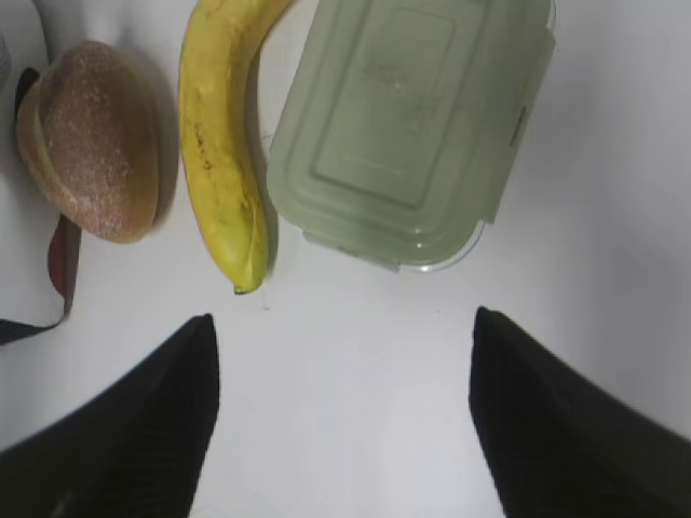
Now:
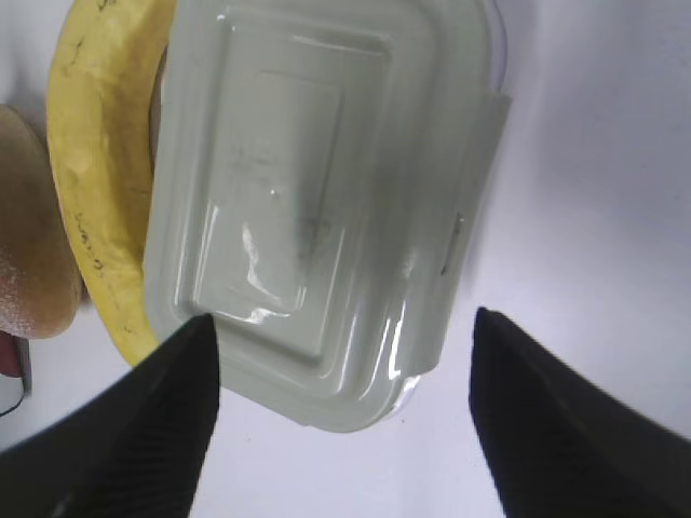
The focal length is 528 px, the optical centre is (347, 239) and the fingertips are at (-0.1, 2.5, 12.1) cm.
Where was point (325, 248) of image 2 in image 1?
[430, 127]
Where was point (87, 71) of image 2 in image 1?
[227, 17]
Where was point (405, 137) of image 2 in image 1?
[495, 51]
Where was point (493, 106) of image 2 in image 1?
[548, 39]
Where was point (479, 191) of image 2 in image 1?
[533, 98]
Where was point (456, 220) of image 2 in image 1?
[521, 111]
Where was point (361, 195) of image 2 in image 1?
[461, 89]
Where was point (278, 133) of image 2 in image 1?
[405, 46]
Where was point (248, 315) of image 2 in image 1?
[362, 177]
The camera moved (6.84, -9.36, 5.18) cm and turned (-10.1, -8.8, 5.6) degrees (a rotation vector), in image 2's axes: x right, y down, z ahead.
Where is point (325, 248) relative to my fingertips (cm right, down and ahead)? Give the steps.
In image 1: (430, 127)
Lens distortion: small
With the camera's turn undone = (430, 127) rotated by (10.1, 8.8, -5.6) degrees = (506, 6)
Shift in y = 6 - 248 = -242 px
Pixels from centre = 6 - 239 = -233 px
Depth = (focal length × move down - pixels from centre × move ahead) / shift = (528 × (-9.36) - (-233) × 5.18) / (-242) = (-4942.08 - (-1206.94)) / (-242) = -3735.14 / (-242) = 15.4 cm
Right of the camera = (x - centre x) × depth / focal length = (325 - 347) × 15.4 / 528 = -0.6 cm
Down from the camera = (y - centre y) × depth / focal length = (248 - 239) × 15.4 / 528 = 0.3 cm
Offset = (right, down, depth) - fingertips = (-0.6, 0.3, 15.4) - (-0.1, 2.5, 12.1) = (-0.5, -2.2, 3.3) cm
Is that point where the fingertips would close? no
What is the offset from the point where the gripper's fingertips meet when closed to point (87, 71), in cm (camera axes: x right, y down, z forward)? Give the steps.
In image 1: (227, 17)
Lens distortion: small
With the camera's turn undone = (227, 17) rotated by (10.1, 8.8, -5.6) degrees = (276, -84)
Shift in x = 276 - 87 = 189 px
Pixels from centre = 276 - 347 = -71 px
Depth = (focal length × move right - pixels from centre × move ahead) / shift = (528 × 6.84 - (-71) × 5.18) / 189 = (3611.52 - (-367.78)) / 189 = 3979.3 / 189 = 21.1 cm
Right of the camera = (x - centre x) × depth / focal length = (87 - 347) × 21.1 / 528 = -10.4 cm
Down from the camera = (y - centre y) × depth / focal length = (71 - 239) × 21.1 / 528 = -6.7 cm
Offset = (right, down, depth) - fingertips = (-10.4, -6.7, 21.1) - (-0.1, 2.5, 12.1) = (-10.3, -9.2, 9.0) cm
Is that point where the fingertips would close? no
